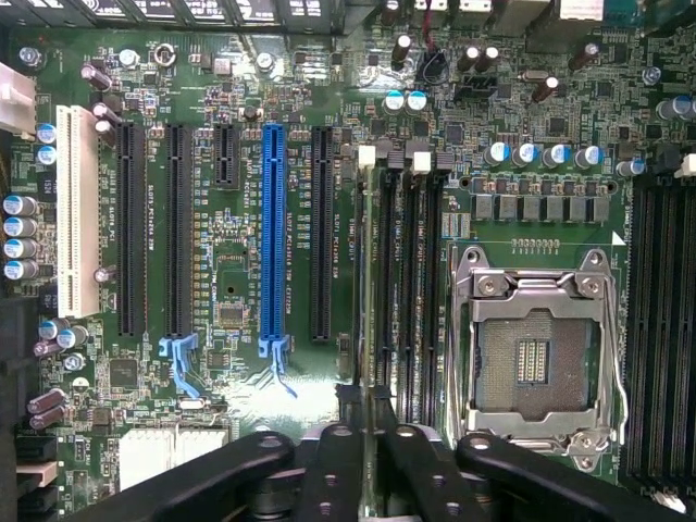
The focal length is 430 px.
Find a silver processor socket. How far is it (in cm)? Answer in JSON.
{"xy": [533, 348], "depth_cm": 19.1}
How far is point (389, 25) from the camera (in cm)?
18.5
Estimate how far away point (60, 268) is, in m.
0.172
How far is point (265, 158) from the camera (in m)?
0.178
